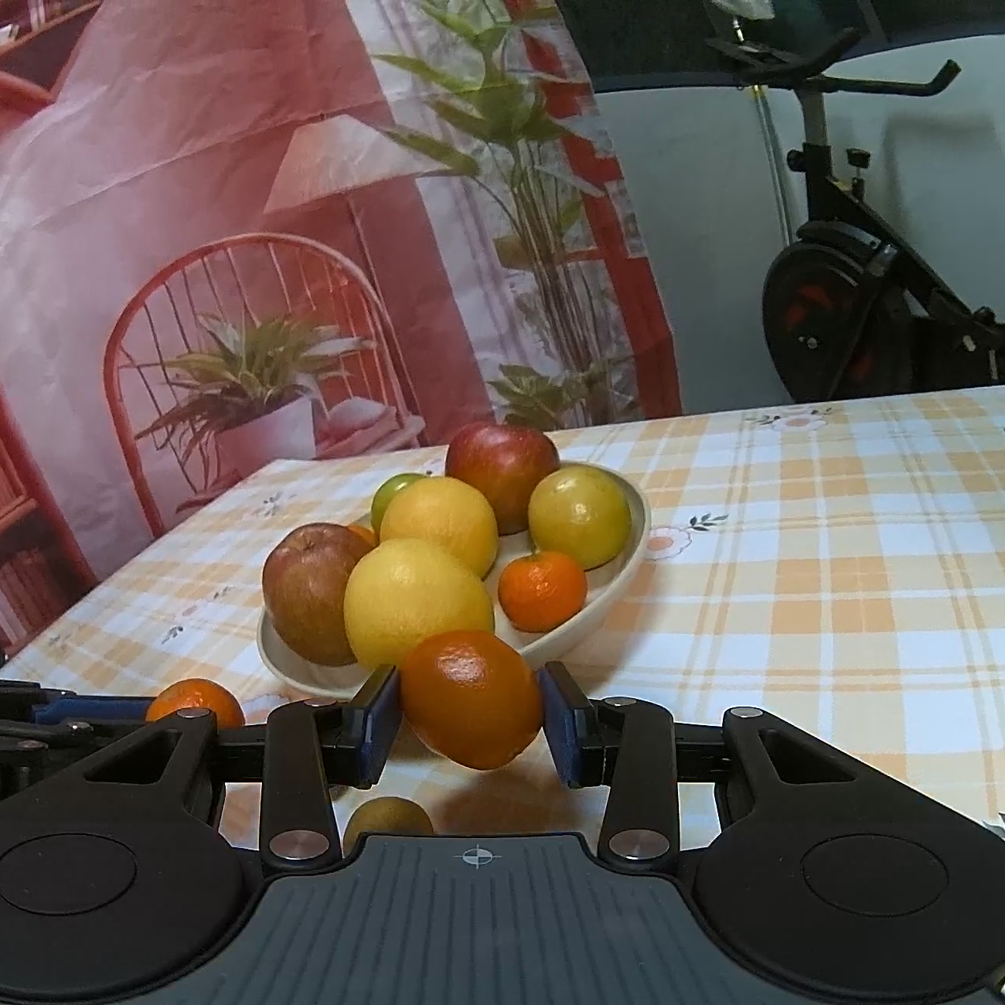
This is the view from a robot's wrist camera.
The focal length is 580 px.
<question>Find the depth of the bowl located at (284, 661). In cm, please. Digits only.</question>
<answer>25</answer>
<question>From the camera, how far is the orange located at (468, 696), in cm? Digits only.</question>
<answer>13</answer>
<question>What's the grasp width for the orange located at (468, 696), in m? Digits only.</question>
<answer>0.03</answer>
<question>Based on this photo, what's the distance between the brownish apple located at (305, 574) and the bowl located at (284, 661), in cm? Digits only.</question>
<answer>4</answer>
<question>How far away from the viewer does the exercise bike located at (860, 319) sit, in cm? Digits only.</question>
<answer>92</answer>
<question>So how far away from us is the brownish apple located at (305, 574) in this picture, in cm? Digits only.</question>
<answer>24</answer>
